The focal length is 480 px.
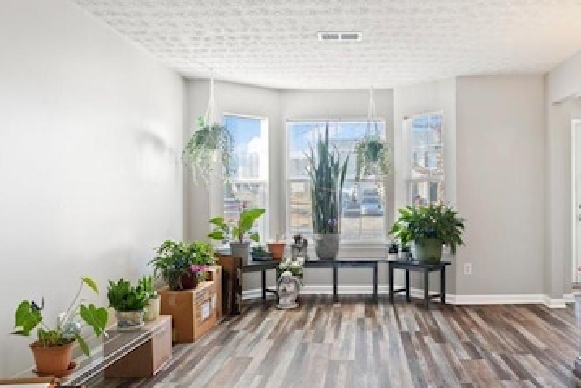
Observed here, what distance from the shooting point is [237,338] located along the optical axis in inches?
173

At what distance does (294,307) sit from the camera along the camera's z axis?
17.9 feet

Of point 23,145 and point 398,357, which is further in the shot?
point 398,357

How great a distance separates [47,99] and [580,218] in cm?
570

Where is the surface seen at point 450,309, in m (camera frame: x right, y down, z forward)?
(1.75, 1.26, 5.05)

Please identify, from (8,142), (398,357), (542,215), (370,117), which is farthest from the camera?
(370,117)

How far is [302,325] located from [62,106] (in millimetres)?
2788

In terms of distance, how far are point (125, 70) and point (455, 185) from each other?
3537 mm

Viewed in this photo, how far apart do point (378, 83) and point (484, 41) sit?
1.81 m

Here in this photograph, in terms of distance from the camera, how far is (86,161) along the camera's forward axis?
3734 millimetres

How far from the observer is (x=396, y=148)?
5.97m

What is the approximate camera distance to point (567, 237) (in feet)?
16.6

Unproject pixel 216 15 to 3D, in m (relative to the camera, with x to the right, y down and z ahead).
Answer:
(-0.52, -1.32, 3.68)

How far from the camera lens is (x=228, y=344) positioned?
421 cm

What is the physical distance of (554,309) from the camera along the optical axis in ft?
15.9

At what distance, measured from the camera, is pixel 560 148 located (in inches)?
195

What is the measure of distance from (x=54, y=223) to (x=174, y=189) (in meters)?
2.05

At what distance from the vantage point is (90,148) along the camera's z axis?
3779mm

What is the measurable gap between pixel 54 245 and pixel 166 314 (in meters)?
1.38

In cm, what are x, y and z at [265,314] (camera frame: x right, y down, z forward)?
(-24, 129, 526)

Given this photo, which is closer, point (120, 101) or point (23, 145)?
point (23, 145)

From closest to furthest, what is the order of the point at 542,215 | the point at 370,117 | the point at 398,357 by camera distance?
the point at 398,357 < the point at 542,215 < the point at 370,117
